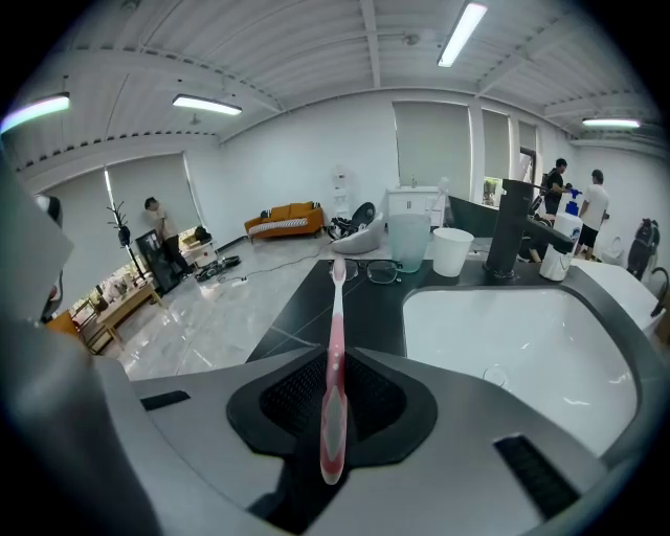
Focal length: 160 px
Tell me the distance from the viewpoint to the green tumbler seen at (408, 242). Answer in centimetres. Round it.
The green tumbler seen at (408, 242) sits about 26 cm away.

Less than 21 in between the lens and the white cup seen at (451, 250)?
Yes.

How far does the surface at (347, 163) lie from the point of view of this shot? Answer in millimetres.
2771 mm, roughly.

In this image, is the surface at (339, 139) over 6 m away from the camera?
No.

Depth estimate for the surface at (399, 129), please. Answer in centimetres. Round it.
225 cm or so.

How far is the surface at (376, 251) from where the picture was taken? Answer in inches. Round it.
Maybe 87 in.

